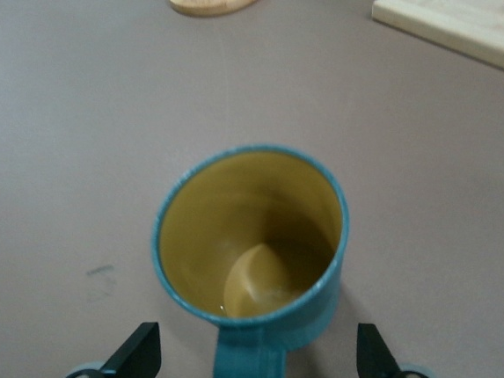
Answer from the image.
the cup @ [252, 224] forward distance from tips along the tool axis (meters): 0.046
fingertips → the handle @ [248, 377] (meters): 0.034
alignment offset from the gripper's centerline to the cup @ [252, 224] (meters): left: 0.006 and up: 0.053
